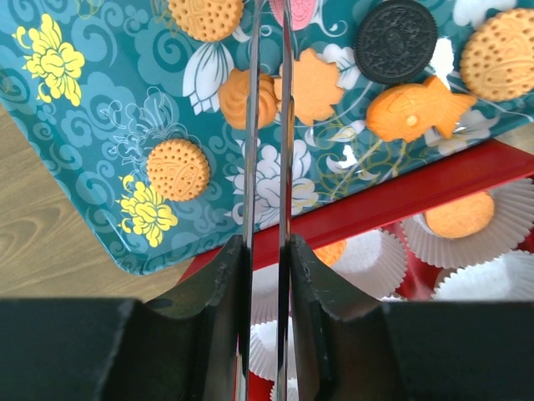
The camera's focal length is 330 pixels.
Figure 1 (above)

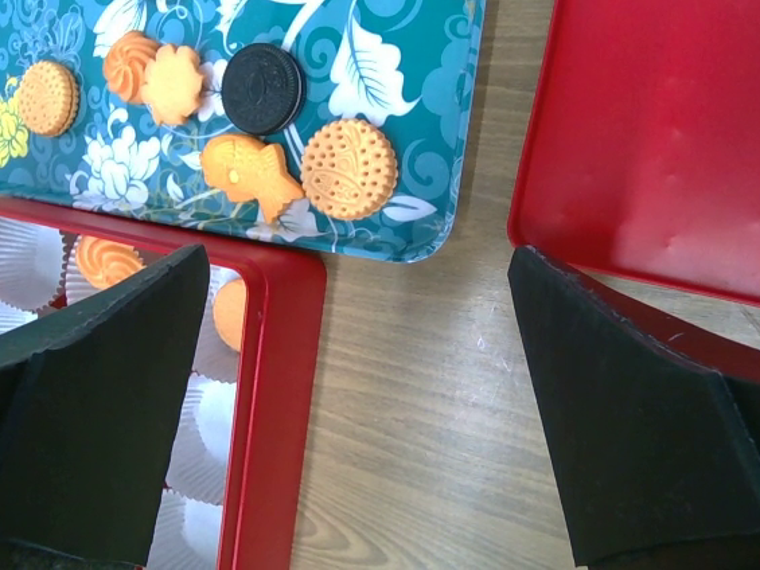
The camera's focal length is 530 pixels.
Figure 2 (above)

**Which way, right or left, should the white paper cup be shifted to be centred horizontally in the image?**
right

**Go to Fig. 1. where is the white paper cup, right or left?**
right

